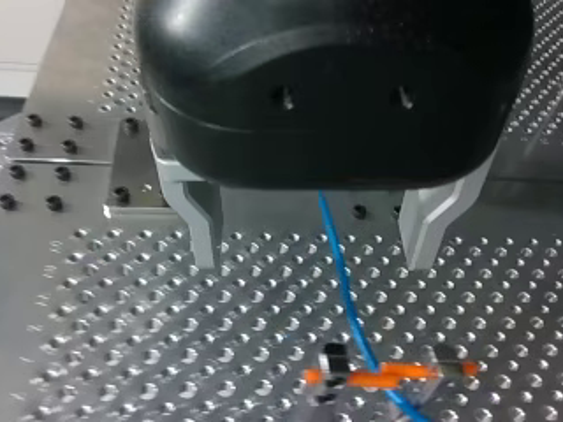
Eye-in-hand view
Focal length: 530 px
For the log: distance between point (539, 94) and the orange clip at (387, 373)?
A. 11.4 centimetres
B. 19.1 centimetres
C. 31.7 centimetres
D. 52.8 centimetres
D.
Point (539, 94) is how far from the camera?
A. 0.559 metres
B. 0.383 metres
A.
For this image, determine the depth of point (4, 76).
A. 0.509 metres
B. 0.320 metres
A.
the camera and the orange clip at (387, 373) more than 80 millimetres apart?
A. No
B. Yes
B.
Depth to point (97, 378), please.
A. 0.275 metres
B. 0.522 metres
A.
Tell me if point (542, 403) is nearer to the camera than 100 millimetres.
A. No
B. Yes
A.
